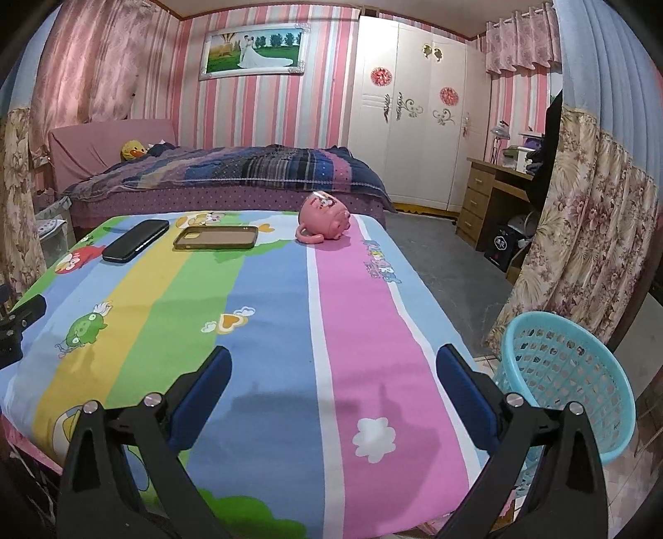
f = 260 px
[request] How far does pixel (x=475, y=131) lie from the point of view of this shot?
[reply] Maybe 2.172 metres.
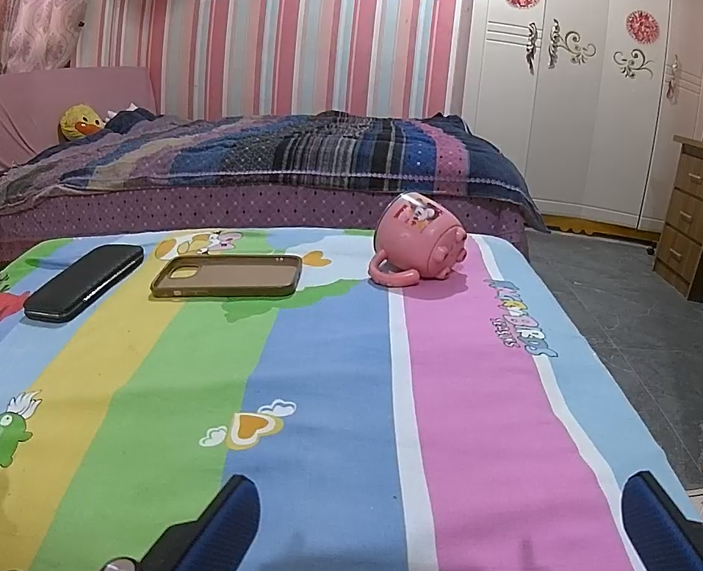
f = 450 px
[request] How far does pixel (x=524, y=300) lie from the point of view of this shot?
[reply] Maybe 0.404 metres.
